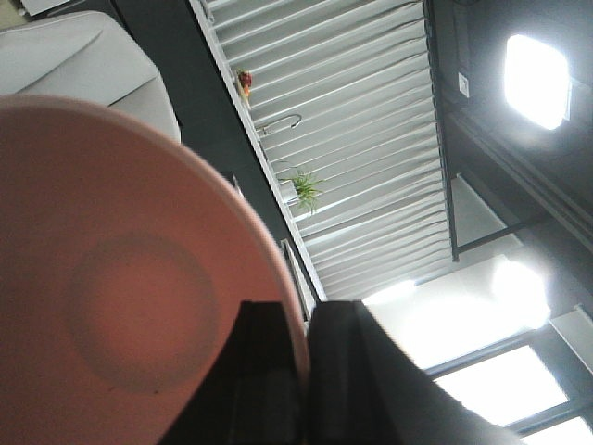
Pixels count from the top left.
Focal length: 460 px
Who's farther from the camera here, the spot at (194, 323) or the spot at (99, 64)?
spot at (99, 64)
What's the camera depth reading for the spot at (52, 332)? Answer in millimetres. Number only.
169
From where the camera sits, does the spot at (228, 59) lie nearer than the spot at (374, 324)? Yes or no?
no
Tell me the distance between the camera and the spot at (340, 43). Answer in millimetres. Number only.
3491
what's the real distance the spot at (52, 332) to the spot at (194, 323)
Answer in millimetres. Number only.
52
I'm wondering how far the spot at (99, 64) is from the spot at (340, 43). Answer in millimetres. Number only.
2851
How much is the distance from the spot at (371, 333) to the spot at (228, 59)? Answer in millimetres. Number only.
3421
